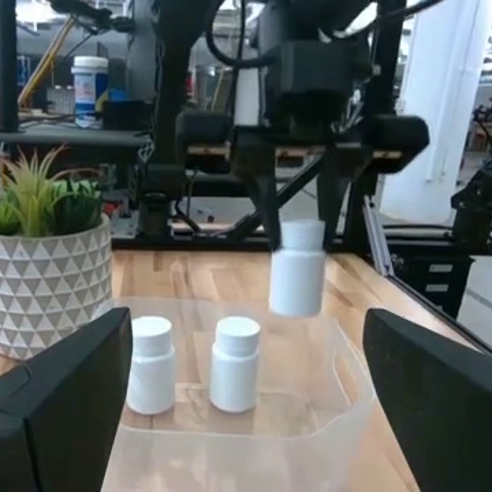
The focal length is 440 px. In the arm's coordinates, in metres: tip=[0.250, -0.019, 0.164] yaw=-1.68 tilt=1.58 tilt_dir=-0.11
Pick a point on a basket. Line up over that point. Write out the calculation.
Basket: at (231, 457)
Going straight down, the gripper lands: below the image
Error right in the image ≈ 0.012 m
Error up in the image ≈ 0.108 m
Image right, in the arm's axes = (cos(yaw), sin(yaw)) = (cos(-1.68), sin(-1.68)) = (-0.109, -0.994)
Image up, in the arm's axes = (-sin(yaw), cos(yaw)) = (0.994, -0.109)
Move = error right × image right + error up × image up = 0.012 × (-0.109, -0.994) + 0.108 × (0.994, -0.109) = (0.106, -0.024) m
Goal = tip + move = (0.250, -0.019) + (0.106, -0.024) = (0.356, -0.043) m
Length of the move = √(0.106² + (-0.024)²) = 0.109 m
Lined up before moving (within 0.02 m)? 0.109 ≥ 0.02, so no
